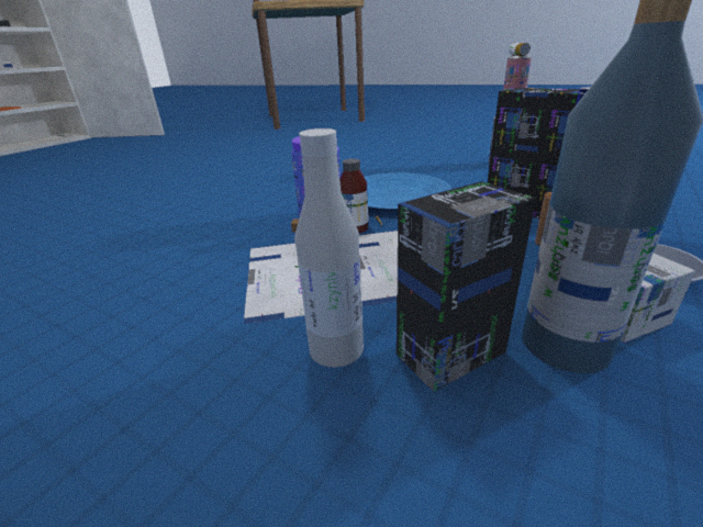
how far the bottle at pixel <613, 193> from the box at pixel <458, 278>
Answer in cm. Number only. 13.2
Work out how far the bottle at pixel <613, 193> is from the camera's viewpoint. Answer in cm. Number only. 29.4
Between point <583, 473> and point <216, 178>, what's closest to the camera? point <583, 473>
Tell me how far it is between point <583, 473> and point <216, 178>. Answer in cm. Number only. 100.3
Given 10 centimetres, is the box at pixel <458, 278> nearer the camera than that? No
How far does the camera sit from point <586, 227>, in cm? Number only. 31.6
